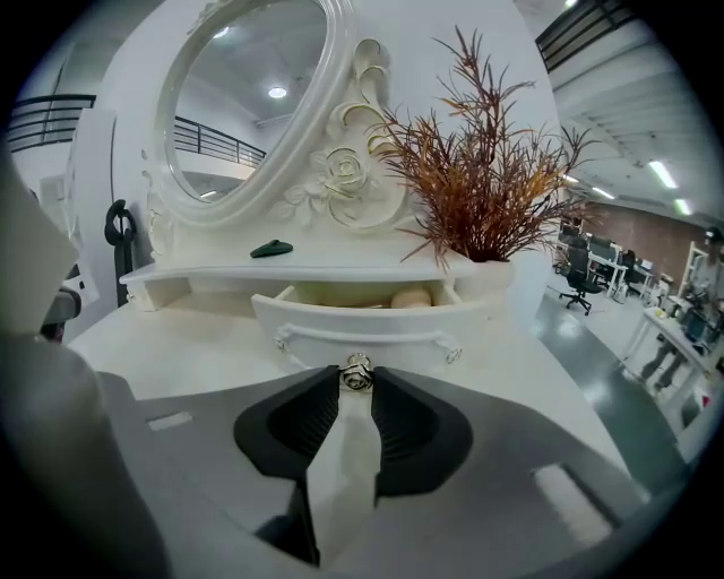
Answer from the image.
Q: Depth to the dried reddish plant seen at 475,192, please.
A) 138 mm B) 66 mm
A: A)
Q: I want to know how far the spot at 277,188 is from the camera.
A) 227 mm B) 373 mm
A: A)
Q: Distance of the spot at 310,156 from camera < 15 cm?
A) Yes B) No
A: B)
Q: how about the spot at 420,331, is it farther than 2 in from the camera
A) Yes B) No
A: A)
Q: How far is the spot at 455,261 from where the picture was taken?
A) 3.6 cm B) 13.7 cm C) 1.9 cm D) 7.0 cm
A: B)
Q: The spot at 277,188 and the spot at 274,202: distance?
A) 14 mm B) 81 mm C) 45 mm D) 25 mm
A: D)
